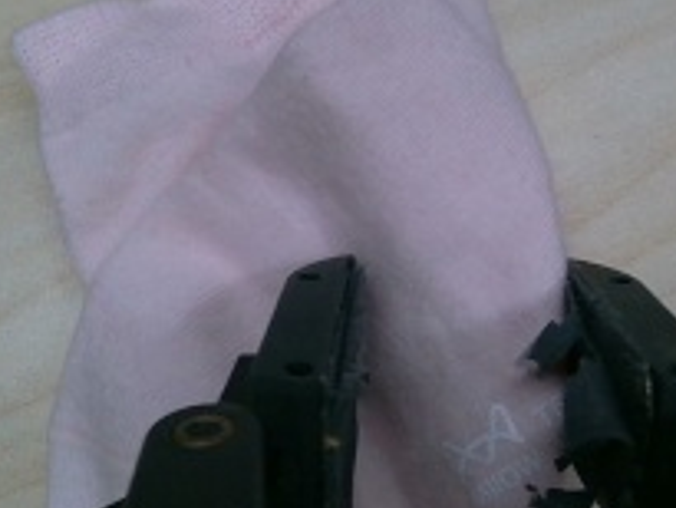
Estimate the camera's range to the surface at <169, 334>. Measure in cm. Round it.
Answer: 10
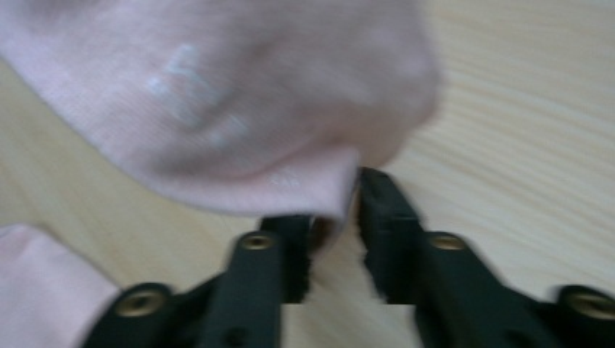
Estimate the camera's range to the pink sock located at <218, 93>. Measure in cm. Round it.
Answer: 7
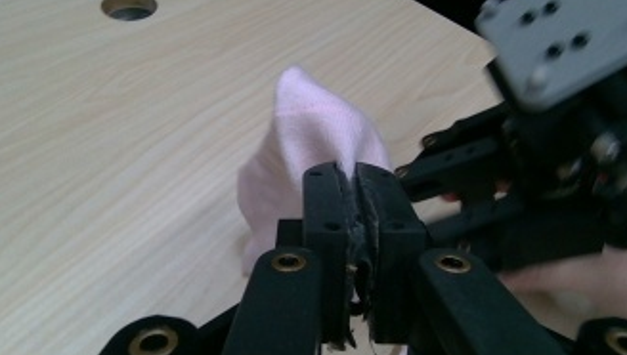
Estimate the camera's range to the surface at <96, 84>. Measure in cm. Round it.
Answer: 32
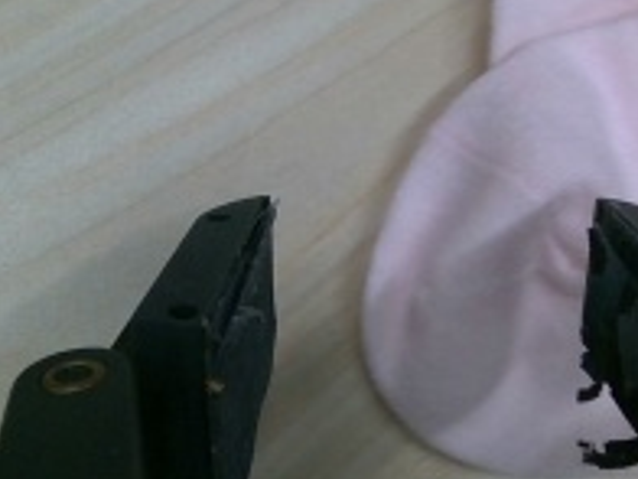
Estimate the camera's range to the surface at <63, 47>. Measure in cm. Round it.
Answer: 13
